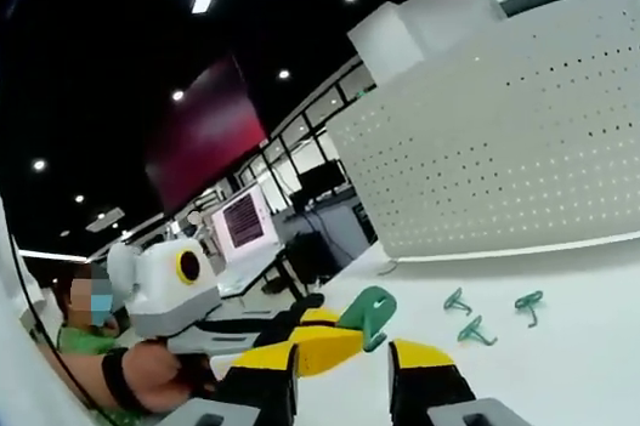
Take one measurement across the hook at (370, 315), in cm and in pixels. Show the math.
Real size ≈ 2.4 cm
Edge pixels: (353, 301), (383, 327)
Size in the image = √((383 − 353)² + (327 − 301)²) = 40 px
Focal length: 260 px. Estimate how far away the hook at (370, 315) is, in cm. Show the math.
Depth = focal length × real size / size in the image = 260 × 2.4 / 40 = 15.6 cm
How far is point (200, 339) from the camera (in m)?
0.136
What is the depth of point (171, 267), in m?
0.147
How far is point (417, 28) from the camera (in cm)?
218.6
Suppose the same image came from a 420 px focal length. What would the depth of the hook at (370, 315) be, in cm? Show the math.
Depth = focal length × real size / size in the image = 420 × 2.4 / 40 = 25.2 cm
